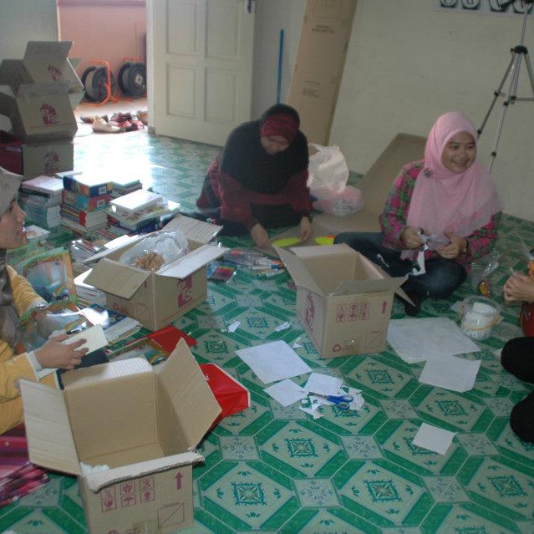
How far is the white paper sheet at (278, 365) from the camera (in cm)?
252.0
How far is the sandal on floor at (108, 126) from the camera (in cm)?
577.7
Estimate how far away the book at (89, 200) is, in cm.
341.6
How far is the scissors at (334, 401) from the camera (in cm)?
231.2
